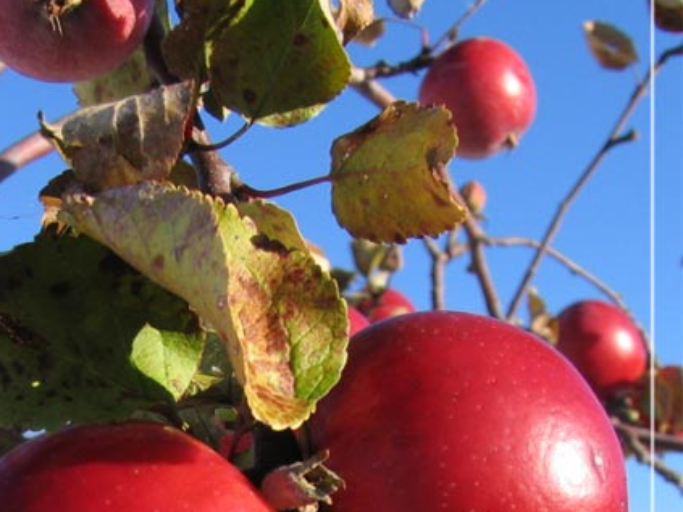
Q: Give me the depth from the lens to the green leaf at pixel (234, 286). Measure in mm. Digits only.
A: 293
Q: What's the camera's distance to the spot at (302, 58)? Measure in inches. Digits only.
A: 12.8
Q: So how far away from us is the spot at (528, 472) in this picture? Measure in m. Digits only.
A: 0.312
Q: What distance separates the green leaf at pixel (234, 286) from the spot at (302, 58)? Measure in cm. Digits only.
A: 5.6
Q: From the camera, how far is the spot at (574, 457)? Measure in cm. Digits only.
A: 31.5
